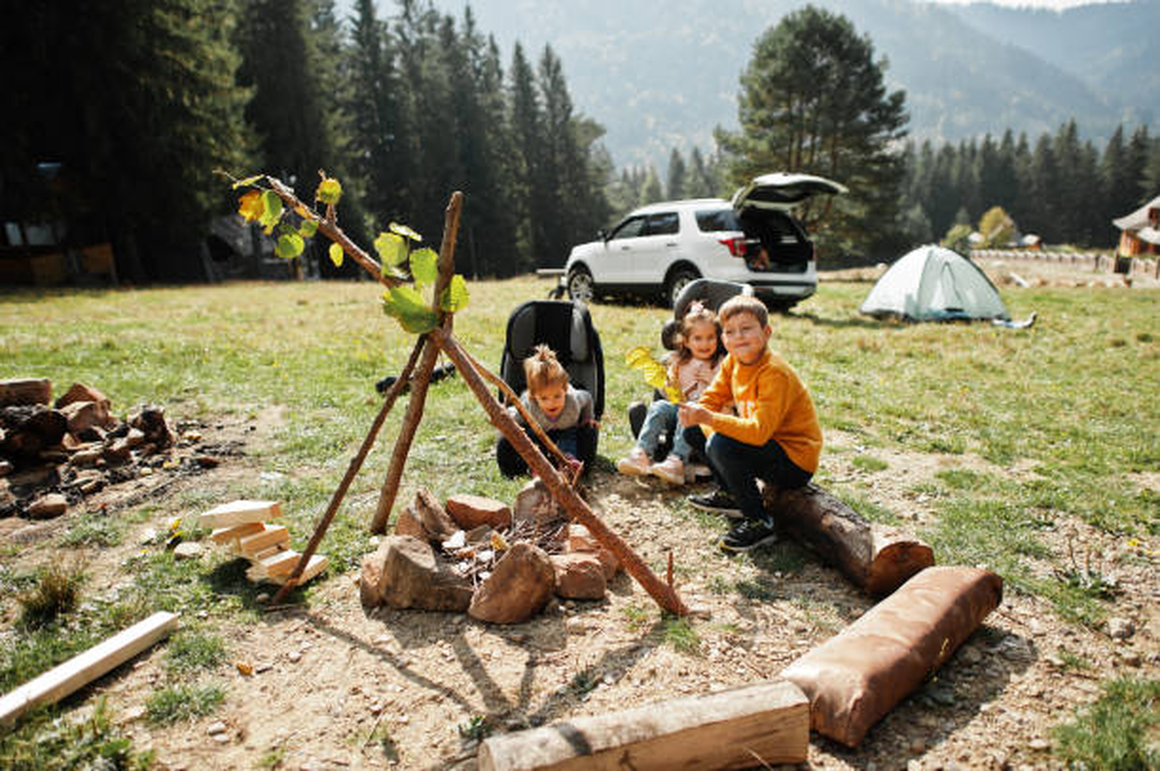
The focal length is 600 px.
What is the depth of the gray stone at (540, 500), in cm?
368.6
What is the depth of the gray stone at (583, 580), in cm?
314.3
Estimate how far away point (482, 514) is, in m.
3.67
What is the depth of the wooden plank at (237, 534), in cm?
328.9
